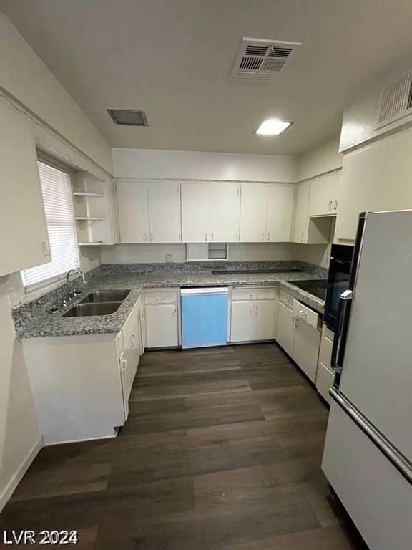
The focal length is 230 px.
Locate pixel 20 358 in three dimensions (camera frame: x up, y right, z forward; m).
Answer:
(-0.57, -1.26, 1.54)

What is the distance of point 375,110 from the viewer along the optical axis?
160 centimetres

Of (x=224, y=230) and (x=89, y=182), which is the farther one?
(x=224, y=230)

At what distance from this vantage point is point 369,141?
5.57ft

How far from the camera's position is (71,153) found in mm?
1838

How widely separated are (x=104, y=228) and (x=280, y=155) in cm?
252

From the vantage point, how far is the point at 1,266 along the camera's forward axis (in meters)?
1.09

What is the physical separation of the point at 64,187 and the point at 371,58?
2661 millimetres

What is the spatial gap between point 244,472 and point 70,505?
109 centimetres

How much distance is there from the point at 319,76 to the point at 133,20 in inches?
46.0

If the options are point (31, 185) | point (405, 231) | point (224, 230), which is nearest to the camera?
point (405, 231)

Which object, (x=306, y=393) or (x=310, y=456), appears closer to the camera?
(x=310, y=456)

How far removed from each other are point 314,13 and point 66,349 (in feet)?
7.80

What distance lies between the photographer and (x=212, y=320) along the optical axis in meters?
3.00

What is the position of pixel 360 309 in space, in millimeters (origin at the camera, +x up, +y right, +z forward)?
(-170, 772, 1134)

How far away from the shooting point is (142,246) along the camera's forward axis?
338 cm

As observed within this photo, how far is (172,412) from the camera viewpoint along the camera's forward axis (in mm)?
2049

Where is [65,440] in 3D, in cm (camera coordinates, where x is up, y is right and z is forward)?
(-128, -108, 175)

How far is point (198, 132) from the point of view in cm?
237

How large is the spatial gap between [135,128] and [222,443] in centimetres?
296

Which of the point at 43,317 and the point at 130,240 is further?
the point at 130,240

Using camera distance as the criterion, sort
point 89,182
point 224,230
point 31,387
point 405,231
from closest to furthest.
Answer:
point 405,231 < point 31,387 < point 89,182 < point 224,230

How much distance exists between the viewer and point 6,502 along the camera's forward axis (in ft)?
4.47
